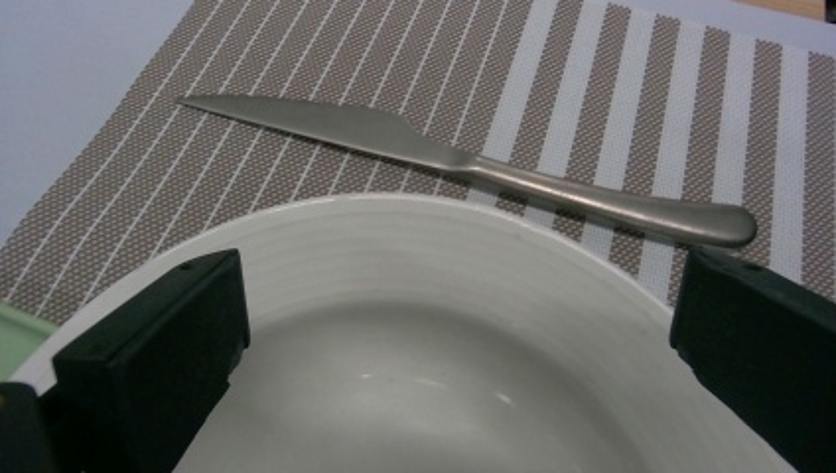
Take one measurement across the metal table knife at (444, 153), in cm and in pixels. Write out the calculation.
True span ≈ 21.4 cm
Endpoints: (224, 94), (754, 236)
Span in the image = sqrt((754 - 224)^2 + (236 - 94)^2) = 549 px
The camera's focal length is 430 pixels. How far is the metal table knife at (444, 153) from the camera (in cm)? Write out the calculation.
Distance from the camera = focal length * true span / span in the image = 430 * 21.4 / 549 = 16.8 cm
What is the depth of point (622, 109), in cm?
18.1
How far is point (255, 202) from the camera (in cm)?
16.3
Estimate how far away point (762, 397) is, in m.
0.07
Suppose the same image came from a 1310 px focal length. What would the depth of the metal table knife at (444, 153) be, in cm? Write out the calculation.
Distance from the camera = focal length * true span / span in the image = 1310 * 21.4 / 549 = 51.1 cm
